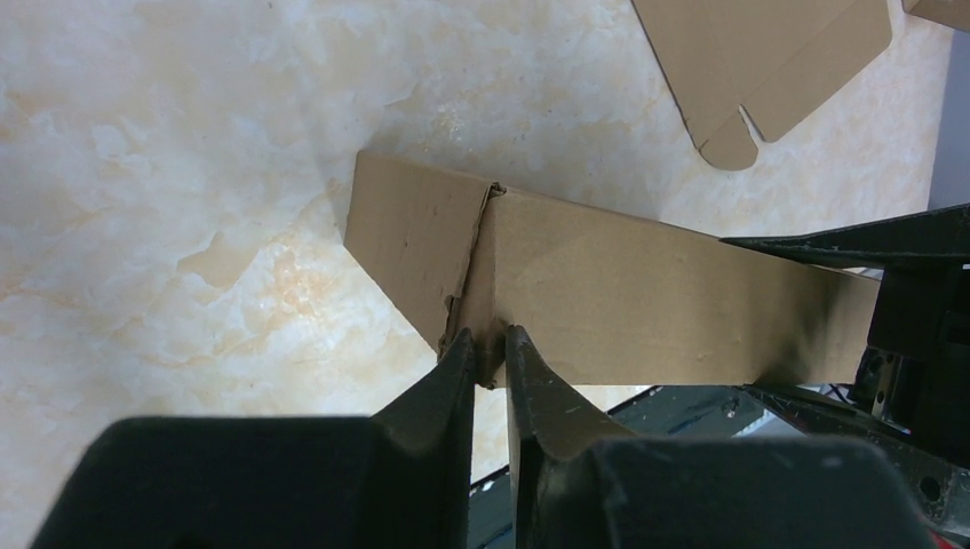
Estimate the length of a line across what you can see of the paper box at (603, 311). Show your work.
Real size ≈ 29.9 cm
Endpoints: (346, 247), (853, 374)
Size in the image = √((853 - 346)² + (374 - 247)²) = 523 px
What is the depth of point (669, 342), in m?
0.194
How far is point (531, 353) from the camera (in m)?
0.121
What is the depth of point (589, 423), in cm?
7.9
